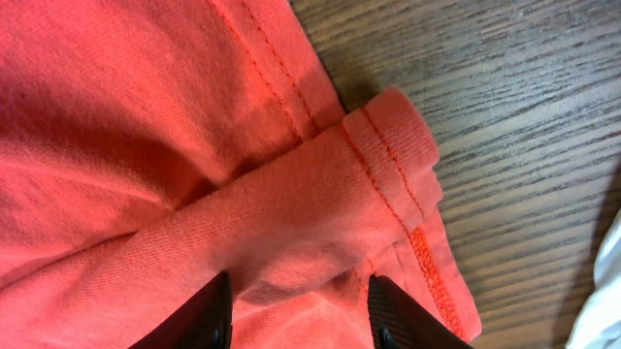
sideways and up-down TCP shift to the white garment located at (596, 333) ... 0.13 m right, 0.05 m down
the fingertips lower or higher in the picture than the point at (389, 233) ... lower
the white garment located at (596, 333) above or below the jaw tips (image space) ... below
